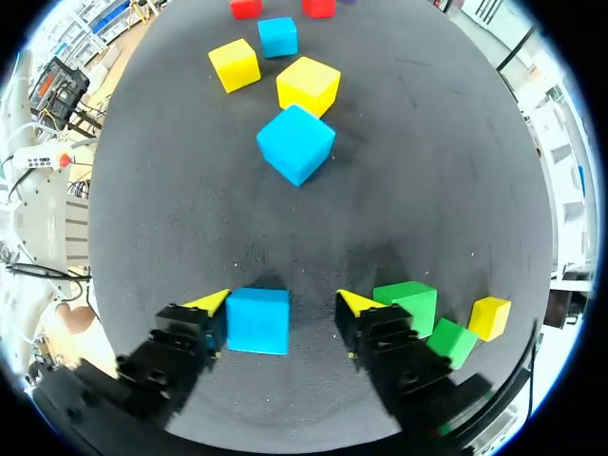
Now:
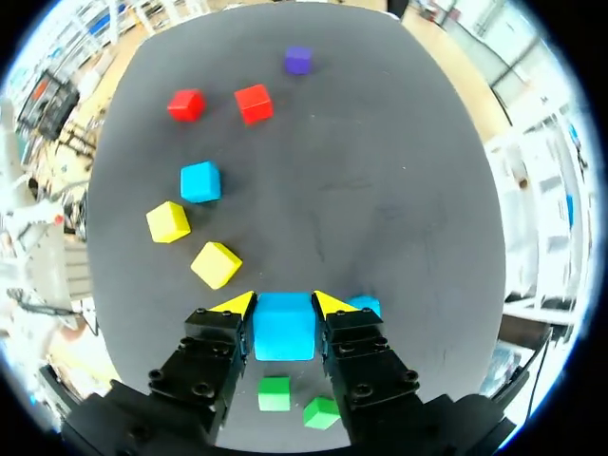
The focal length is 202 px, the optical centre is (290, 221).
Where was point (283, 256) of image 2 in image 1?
[379, 99]
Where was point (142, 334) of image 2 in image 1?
[149, 247]
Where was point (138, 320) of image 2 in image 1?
[148, 221]
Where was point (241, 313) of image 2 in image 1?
on the gripper
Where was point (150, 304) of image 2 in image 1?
[176, 182]
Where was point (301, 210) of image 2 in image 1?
[383, 68]
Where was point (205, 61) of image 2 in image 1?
out of view
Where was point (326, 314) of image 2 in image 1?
on the gripper
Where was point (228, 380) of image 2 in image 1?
on the gripper
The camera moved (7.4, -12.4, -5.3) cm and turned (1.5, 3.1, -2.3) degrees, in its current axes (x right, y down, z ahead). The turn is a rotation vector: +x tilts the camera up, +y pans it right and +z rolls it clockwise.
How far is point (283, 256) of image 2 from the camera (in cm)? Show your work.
Same point in image 1: (379, 99)
Lens distortion: too large to triangulate
Depth by eye ~ 18.6 cm
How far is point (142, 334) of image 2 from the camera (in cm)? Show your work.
Same point in image 1: (149, 247)
Lens distortion: too large to triangulate
Depth by eye ~ 16.9 cm
